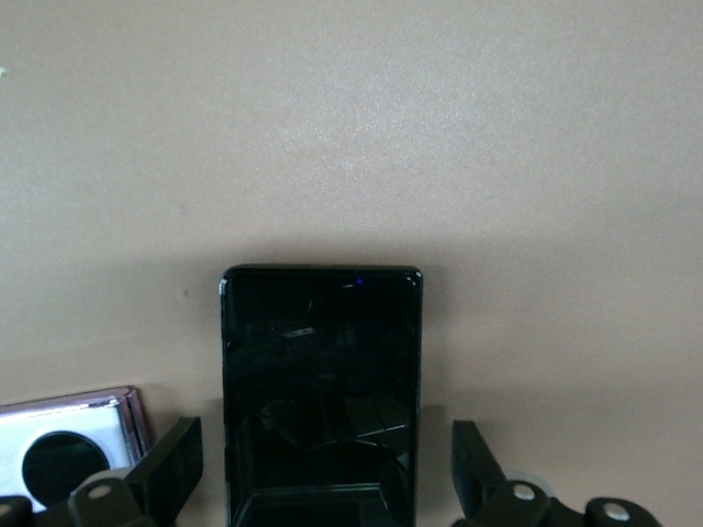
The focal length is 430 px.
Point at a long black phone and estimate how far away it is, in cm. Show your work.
Position in the image: (321, 384)
Endpoints: (223, 395), (420, 395)
Apparent size = 420 - 223 = 197 px
Actual size: about 7.0 cm
Depth = focal length * actual size / apparent size = 430 * 7.0 / 197 = 15.3 cm
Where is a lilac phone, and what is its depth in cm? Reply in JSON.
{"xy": [71, 445], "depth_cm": 14.9}
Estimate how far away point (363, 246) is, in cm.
15.5
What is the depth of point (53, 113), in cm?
14.9
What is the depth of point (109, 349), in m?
0.161
